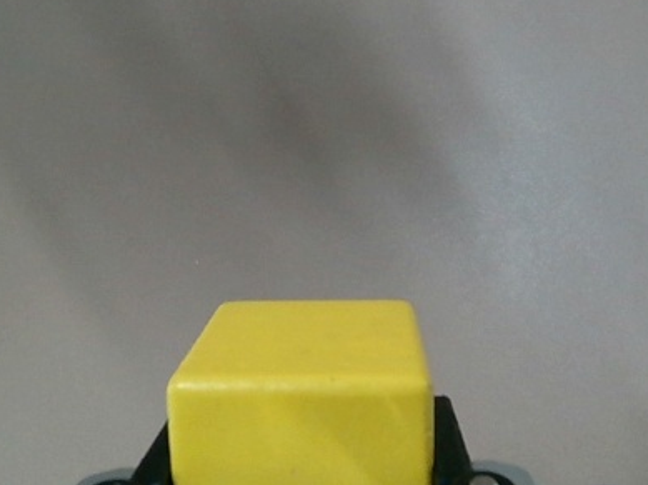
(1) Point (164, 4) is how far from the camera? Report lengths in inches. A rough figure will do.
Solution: 15
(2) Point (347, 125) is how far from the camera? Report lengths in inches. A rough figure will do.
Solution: 15
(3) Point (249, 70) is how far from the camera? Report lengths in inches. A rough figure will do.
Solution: 15
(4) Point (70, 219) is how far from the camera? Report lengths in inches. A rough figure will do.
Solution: 16
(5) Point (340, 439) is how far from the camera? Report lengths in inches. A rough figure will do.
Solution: 5
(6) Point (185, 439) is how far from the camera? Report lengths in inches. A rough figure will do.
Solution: 5
